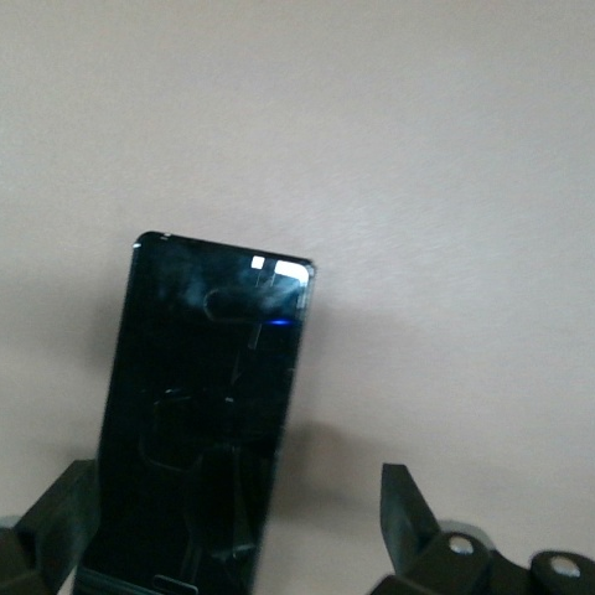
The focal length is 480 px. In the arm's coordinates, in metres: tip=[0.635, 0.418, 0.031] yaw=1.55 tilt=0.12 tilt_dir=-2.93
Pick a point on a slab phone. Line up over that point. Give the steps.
Slab phone: at (208, 409)
Where the gripper would land: (247, 460)
Offset right in the image ≈ -0.013 m
Offset up in the image ≈ 0.020 m
Image right, in the arm's axes = (cos(yaw), sin(yaw)) = (cos(1.55), sin(1.55)) = (0.021, 1.000)
Image up, in the arm's axes = (-sin(yaw), cos(yaw)) = (-1.000, 0.021)
Move = offset right × image right + offset up × image up = -0.013 × (0.021, 1.000) + 0.020 × (-1.000, 0.021) = (-0.020, -0.013) m
Target = tip + move = (0.635, 0.418) + (-0.020, -0.013) = (0.615, 0.405) m
Length of the move = √((-0.020)² + (-0.013)²) = 0.024 m
Lined up to begin with (within 0.02 m)? 0.024 ≥ 0.02, so no
